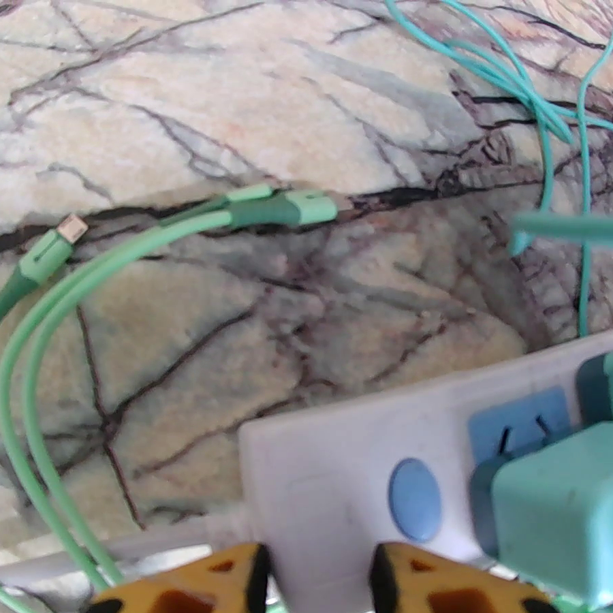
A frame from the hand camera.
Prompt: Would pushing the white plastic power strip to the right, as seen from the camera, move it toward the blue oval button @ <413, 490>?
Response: yes

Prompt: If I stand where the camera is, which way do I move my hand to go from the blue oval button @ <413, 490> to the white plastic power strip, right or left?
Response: left

